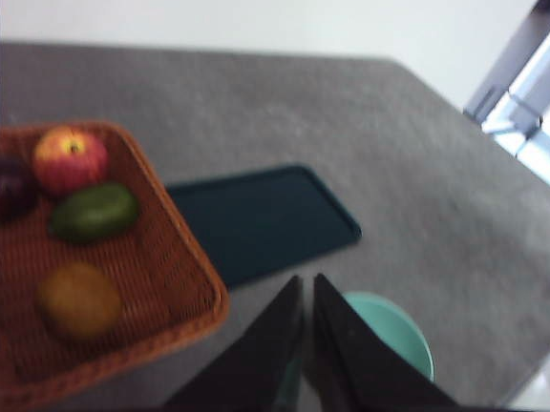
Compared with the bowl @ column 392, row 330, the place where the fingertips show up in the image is higher.
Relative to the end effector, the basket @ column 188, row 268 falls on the left.
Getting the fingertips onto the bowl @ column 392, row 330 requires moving 9 cm right, 24 cm down and 28 cm forward.
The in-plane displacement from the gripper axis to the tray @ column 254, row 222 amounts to 7 cm left and 17 cm down.
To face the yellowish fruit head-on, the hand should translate 18 cm left and 14 cm down.
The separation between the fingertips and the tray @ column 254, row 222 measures 44 cm.
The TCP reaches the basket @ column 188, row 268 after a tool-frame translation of 12 cm left, 15 cm down and 25 cm forward.
